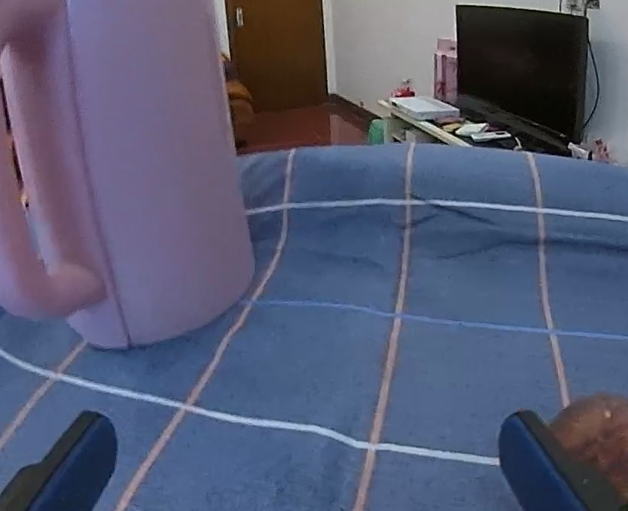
what is distance of the spot at (269, 497) to the camera
In centimetres, please. Just the number.
16.0
How much deeper does the spot at (146, 338) sit in the image than the spot at (18, 274), in centimetres? Just the number.
8.6
Check whether the distance from the camera to the spot at (477, 451) exceeds 10 centimetres.
Yes.
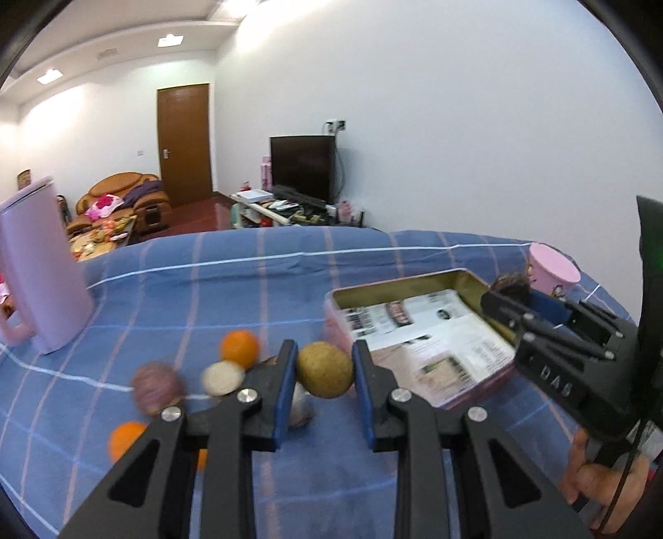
what is distance of the spot at (163, 394) to the camera
In centimetres, please. Just the number.
14.6
Check whether the distance from the camera to the spot at (210, 206) exceeds 200 centimetres.
Yes.
